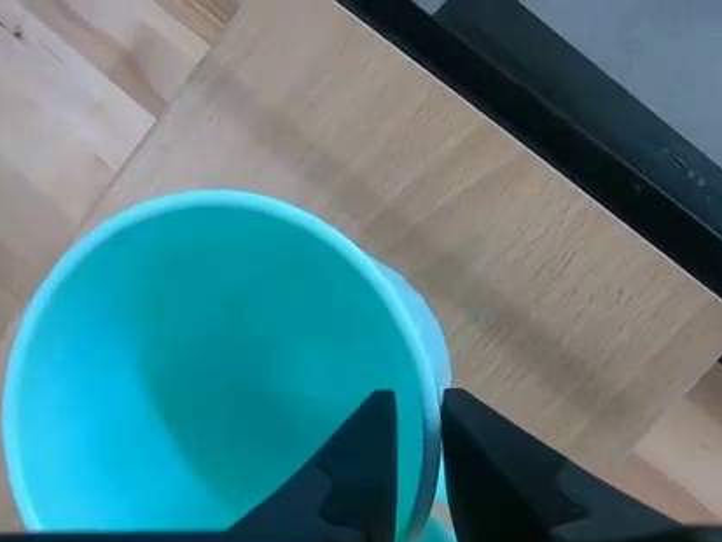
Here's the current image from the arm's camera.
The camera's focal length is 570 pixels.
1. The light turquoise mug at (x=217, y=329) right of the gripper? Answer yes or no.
no
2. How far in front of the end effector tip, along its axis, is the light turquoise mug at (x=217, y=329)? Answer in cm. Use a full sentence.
The approach depth from the fingertips to the light turquoise mug at (x=217, y=329) is about 3.7 centimetres.
